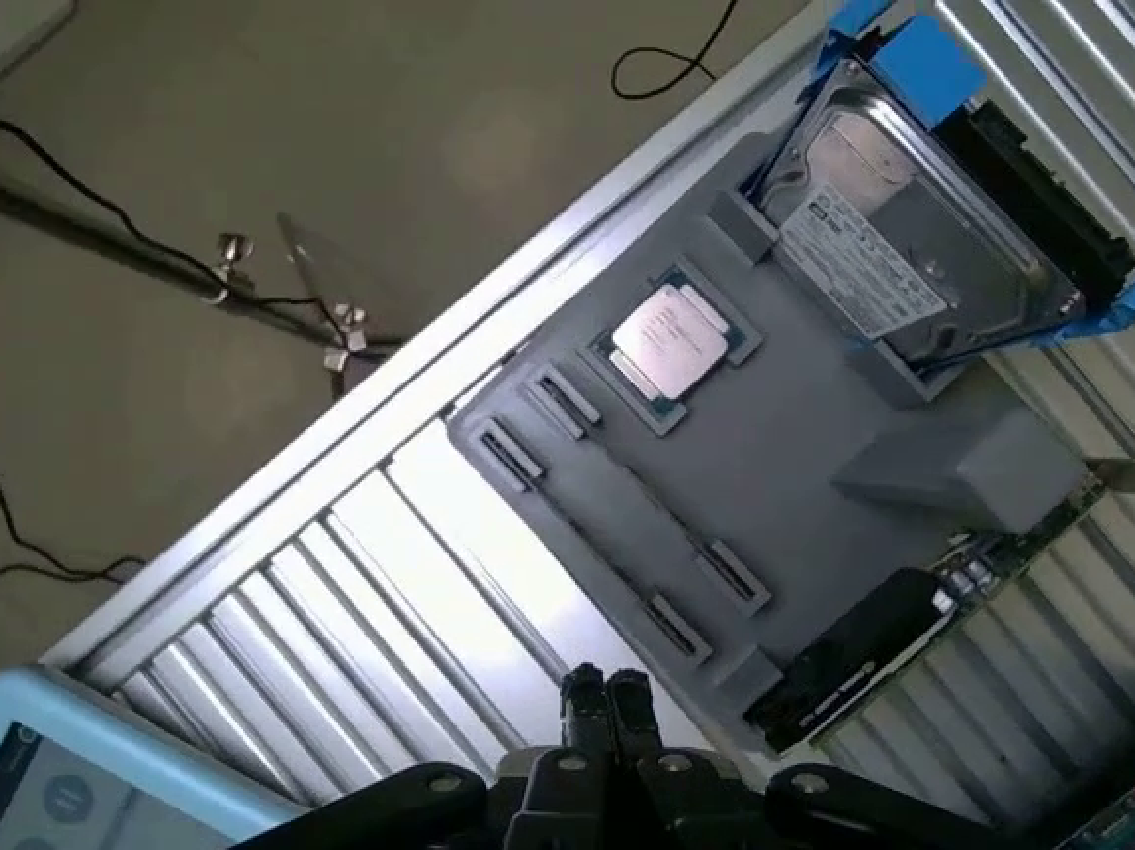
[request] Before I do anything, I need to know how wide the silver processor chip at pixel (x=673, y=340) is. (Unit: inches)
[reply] Approximately 1.9 in.
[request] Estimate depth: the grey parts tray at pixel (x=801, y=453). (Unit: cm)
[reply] Its depth is about 35.8 cm.
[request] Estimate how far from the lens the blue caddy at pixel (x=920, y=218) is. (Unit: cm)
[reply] 23.7 cm.
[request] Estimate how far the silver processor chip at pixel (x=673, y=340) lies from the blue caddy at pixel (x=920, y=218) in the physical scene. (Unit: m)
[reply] That's roughly 0.127 m.
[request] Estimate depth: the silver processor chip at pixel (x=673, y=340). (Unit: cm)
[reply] 34.8 cm.
